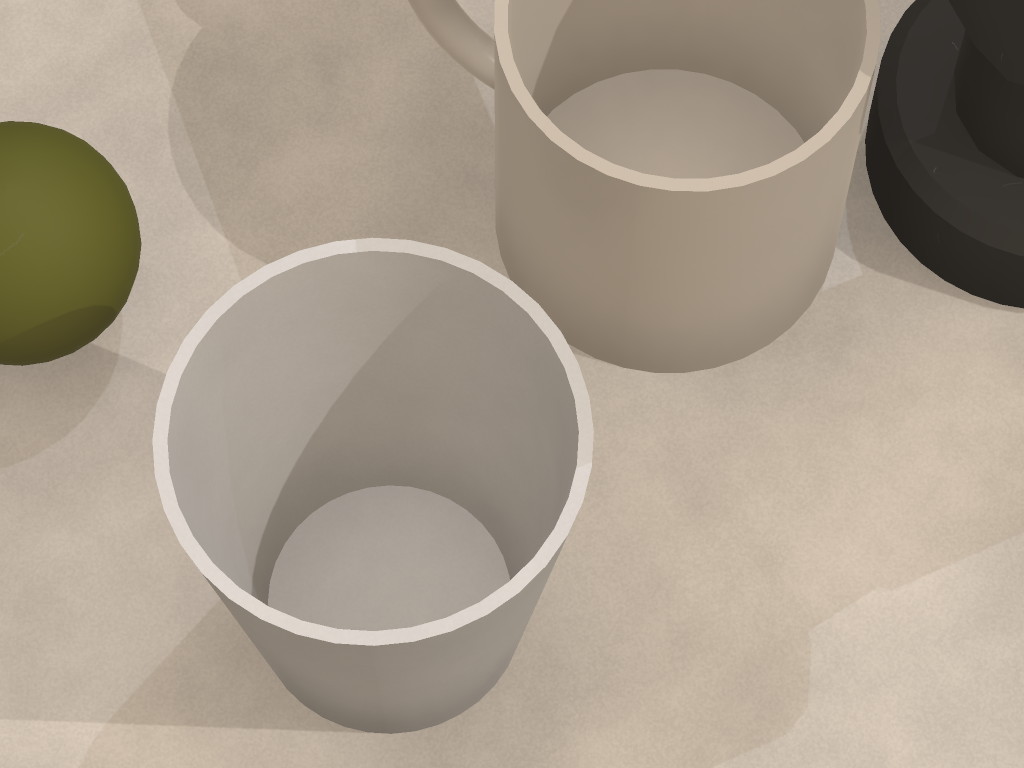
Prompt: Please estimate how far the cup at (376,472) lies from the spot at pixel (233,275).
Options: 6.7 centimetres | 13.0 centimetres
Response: 6.7 centimetres

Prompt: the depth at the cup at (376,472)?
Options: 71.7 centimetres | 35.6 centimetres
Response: 71.7 centimetres

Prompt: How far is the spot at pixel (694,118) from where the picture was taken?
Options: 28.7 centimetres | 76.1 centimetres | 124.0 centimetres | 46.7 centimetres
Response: 76.1 centimetres

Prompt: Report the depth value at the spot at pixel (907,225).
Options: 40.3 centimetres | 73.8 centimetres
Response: 73.8 centimetres

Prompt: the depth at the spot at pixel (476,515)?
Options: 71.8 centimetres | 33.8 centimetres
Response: 71.8 centimetres

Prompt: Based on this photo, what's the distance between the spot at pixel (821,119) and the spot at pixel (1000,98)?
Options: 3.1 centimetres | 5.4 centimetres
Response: 5.4 centimetres

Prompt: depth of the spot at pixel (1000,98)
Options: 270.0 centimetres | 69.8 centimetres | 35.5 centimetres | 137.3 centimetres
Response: 69.8 centimetres

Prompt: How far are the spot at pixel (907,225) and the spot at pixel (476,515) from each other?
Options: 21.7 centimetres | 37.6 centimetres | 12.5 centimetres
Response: 12.5 centimetres

